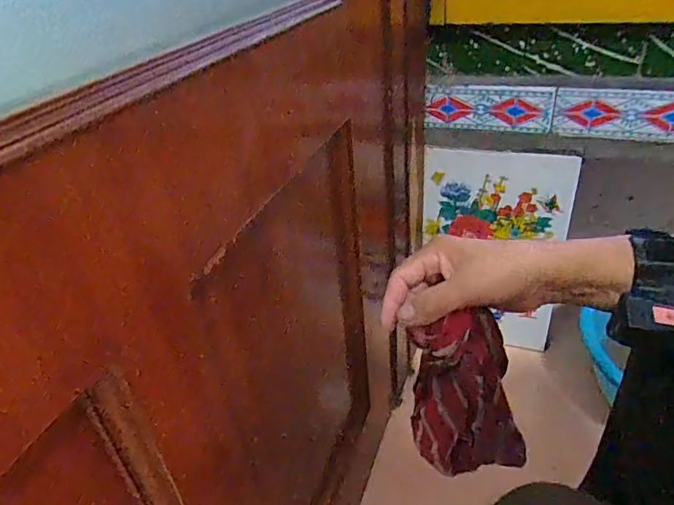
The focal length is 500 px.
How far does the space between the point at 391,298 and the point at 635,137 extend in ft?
1.69

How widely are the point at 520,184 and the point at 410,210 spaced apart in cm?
17.9

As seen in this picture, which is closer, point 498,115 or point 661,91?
point 661,91

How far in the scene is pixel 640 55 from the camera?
0.65 m

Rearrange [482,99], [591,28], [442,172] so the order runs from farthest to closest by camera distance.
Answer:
1. [442,172]
2. [482,99]
3. [591,28]

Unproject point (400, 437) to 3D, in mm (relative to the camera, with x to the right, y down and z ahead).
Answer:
(95, 279, 760)

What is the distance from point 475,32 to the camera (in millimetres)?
698

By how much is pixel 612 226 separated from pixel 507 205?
0.17 meters

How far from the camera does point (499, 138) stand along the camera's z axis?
2.507 ft

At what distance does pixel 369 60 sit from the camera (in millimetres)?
677

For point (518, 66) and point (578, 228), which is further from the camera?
point (578, 228)

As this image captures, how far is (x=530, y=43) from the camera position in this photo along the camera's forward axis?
27.07 inches

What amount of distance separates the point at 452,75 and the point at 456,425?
0.56 m

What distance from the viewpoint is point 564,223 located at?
794 millimetres

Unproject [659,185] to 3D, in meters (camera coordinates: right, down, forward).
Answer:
(0.472, -0.098, 0.738)

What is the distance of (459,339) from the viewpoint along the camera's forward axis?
366 mm

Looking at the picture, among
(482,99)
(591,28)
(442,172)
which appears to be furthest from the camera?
(442,172)

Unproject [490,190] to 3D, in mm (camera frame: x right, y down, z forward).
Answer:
(248, -99, 812)

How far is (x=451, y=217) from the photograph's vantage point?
863 millimetres

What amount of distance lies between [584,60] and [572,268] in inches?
17.42

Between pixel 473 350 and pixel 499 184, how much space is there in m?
0.49

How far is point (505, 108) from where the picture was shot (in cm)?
73.6
